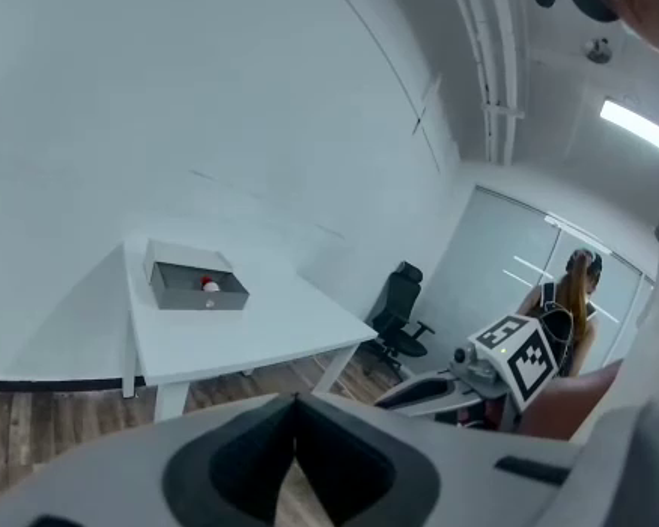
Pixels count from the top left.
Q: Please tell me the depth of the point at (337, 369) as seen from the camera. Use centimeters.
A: Around 92.7 cm.
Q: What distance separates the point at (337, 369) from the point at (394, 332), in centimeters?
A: Close to 159.1 cm.
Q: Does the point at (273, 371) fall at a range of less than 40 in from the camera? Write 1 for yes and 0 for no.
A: 0
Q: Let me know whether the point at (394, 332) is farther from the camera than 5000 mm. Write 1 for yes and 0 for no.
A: 0
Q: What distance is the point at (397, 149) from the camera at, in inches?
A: It's about 58.7 in away.
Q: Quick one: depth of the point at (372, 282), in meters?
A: 2.081 m, roughly.
